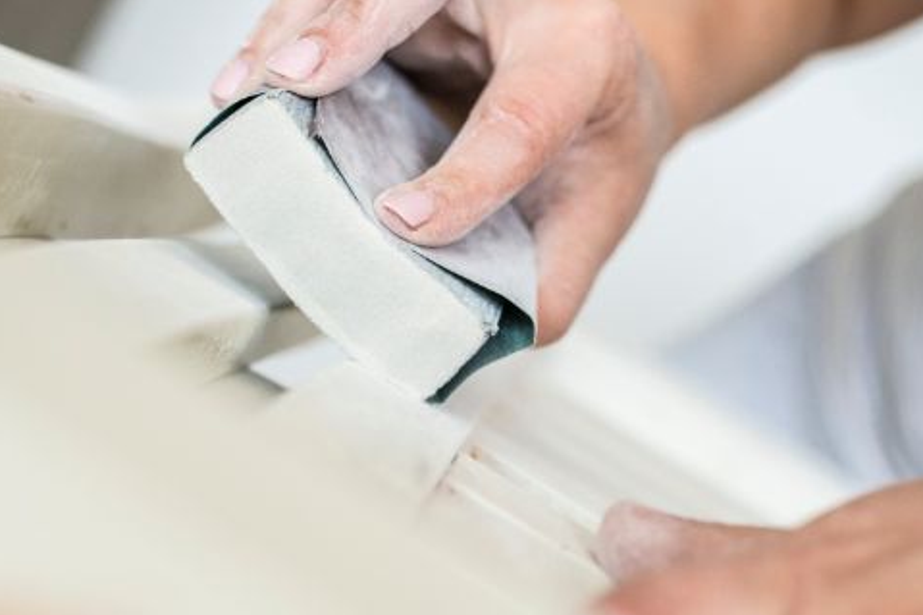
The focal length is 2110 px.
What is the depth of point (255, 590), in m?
0.265
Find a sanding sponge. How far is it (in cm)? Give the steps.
Pixel: (343, 236)
Edge pixels: (228, 106), (501, 355)
Size in pixels = sqrt((501 - 228)^2 + (355 - 106)^2) = 369 px
Actual size: about 8.5 cm
Distance from the camera = focal length * actual size / size in pixels = 2110 * 8.5 / 369 = 48.6 cm
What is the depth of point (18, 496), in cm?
26.8
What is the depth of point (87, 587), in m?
0.268
